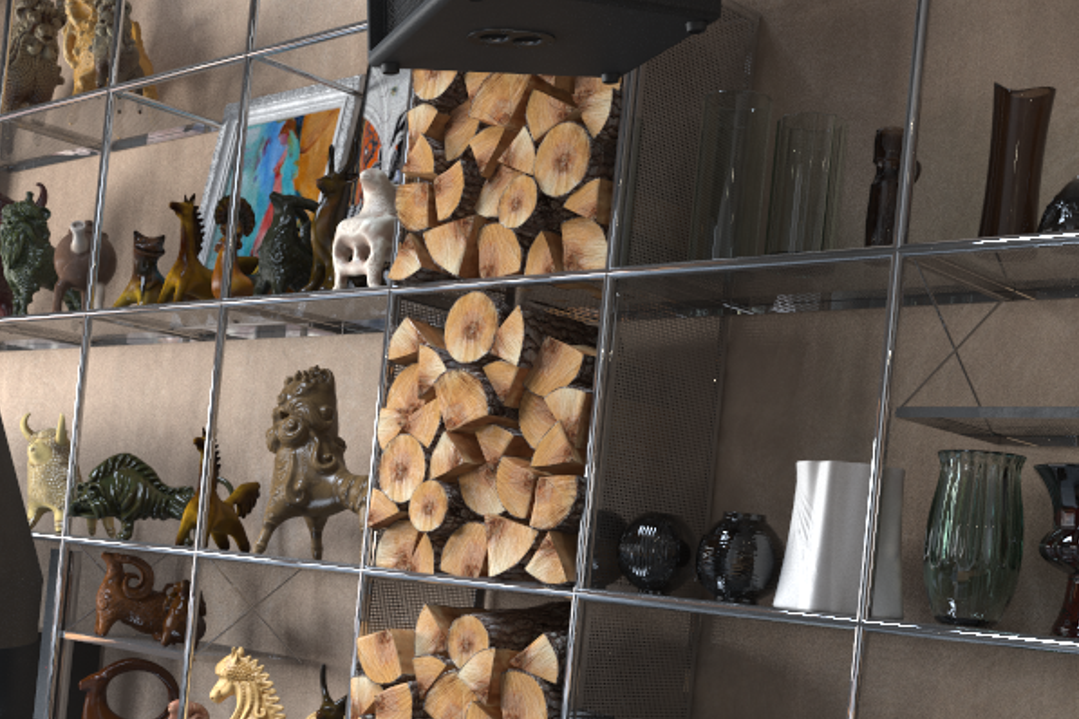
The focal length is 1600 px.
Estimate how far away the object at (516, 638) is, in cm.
313.7
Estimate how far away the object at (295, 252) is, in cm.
368.3
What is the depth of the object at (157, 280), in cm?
408.0
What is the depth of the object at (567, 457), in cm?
298.5
